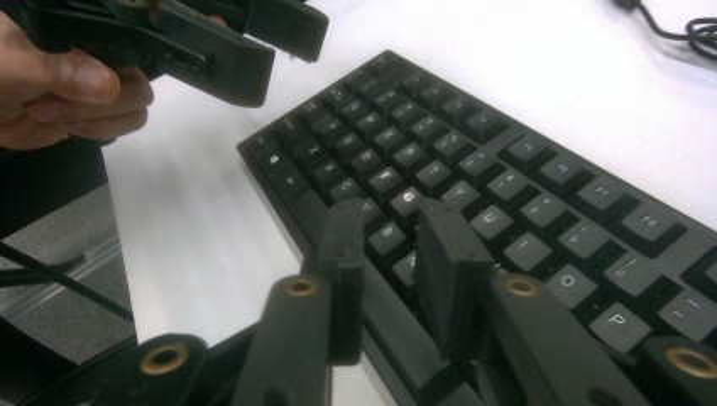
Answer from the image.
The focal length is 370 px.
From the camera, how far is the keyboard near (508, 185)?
Approximately 0.163m.
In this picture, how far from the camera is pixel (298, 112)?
Approximately 0.246m.
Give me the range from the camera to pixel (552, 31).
Approximately 0.262m.
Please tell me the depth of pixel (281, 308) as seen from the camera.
Approximately 0.063m.
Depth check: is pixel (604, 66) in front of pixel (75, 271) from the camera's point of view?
Yes.
